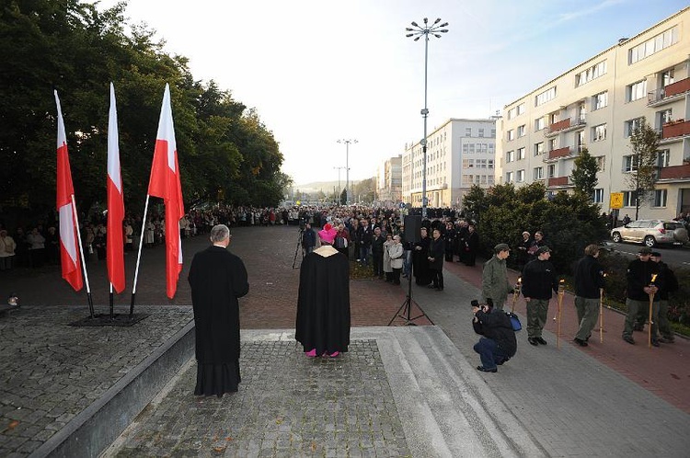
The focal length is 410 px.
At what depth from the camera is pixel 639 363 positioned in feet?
21.1

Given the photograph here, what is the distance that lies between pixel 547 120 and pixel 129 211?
43982mm

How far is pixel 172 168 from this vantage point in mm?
6602

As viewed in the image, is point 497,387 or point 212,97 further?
point 212,97

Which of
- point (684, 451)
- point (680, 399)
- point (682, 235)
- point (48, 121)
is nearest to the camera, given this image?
point (684, 451)

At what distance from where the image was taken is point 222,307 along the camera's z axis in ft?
15.9

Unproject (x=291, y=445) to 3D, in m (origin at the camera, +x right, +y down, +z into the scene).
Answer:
(-0.52, 2.09, 3.94)

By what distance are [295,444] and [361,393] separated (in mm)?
1260

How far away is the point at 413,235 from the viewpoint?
8.48 metres

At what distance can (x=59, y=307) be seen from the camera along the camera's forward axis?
8203mm

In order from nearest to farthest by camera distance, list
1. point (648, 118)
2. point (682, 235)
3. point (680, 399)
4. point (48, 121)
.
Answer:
point (680, 399) → point (48, 121) → point (682, 235) → point (648, 118)

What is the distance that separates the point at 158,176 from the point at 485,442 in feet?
19.2

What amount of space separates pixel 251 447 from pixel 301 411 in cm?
77

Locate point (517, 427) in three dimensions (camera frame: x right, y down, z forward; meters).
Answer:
(1.88, 2.16, 4.45)

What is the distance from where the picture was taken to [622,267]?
1209cm

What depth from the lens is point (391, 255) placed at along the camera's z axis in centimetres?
1221

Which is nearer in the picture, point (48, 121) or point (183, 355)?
point (183, 355)

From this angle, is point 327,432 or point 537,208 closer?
point 327,432

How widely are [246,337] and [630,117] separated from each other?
125ft

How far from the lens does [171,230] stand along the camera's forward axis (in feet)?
20.7

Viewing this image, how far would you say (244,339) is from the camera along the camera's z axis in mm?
7020

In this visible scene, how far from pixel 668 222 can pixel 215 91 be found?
1248 inches

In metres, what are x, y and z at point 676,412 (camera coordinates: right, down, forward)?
(4.02, 2.23, 4.94)
